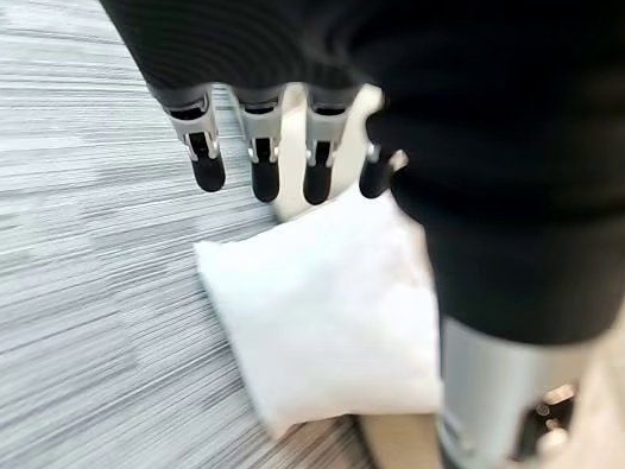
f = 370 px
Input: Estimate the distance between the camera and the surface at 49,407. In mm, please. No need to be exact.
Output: ~476 mm
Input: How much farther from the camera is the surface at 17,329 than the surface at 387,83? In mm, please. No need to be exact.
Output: ~407 mm
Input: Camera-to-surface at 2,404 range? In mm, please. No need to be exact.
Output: ~450 mm
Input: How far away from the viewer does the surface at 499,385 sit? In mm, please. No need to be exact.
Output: ~99 mm
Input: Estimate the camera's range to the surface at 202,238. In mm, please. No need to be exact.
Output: ~659 mm
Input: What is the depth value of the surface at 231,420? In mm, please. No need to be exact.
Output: ~603 mm
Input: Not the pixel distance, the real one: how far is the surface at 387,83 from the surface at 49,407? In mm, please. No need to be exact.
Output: ~592 mm
